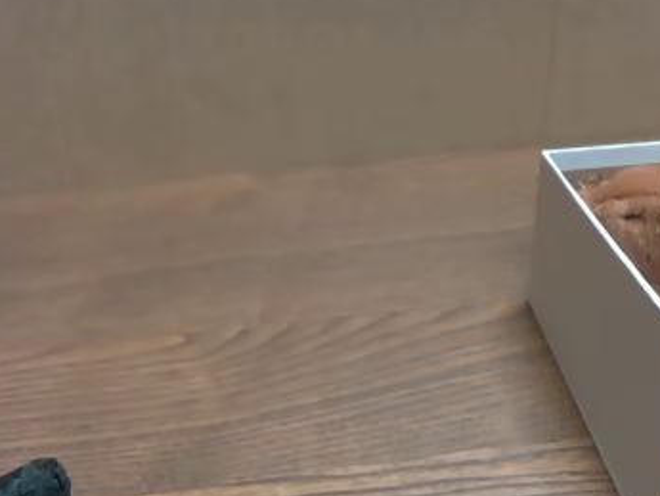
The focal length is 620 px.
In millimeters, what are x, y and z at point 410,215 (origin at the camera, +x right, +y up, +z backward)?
(67, 26, -508)

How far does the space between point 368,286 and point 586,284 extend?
0.554 feet

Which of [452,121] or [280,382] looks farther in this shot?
[452,121]

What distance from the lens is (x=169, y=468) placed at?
309 millimetres

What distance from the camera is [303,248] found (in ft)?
1.577

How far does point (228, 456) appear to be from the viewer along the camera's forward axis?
0.311 m

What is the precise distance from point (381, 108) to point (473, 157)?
0.101m

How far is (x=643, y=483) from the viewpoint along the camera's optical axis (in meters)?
0.242

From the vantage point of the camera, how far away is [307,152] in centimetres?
59.8

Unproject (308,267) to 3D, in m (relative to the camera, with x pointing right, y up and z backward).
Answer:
(-0.014, -0.014, -0.456)

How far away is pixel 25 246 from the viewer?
522mm

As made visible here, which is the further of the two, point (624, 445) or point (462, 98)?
point (462, 98)

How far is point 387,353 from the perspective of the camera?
366mm

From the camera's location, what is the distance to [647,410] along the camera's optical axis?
0.234 metres

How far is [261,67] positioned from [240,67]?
0.018 m

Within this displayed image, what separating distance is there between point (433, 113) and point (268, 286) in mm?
254

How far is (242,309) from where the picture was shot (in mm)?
418

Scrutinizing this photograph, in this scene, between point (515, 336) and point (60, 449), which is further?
point (515, 336)

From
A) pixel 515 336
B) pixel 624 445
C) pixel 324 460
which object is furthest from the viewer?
pixel 515 336

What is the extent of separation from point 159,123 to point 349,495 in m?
0.405

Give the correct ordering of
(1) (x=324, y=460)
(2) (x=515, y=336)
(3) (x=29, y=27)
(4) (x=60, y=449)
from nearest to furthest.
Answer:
(1) (x=324, y=460) < (4) (x=60, y=449) < (2) (x=515, y=336) < (3) (x=29, y=27)

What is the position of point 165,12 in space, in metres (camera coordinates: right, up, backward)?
(-0.134, 0.194, -0.532)

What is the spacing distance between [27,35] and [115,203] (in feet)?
0.498
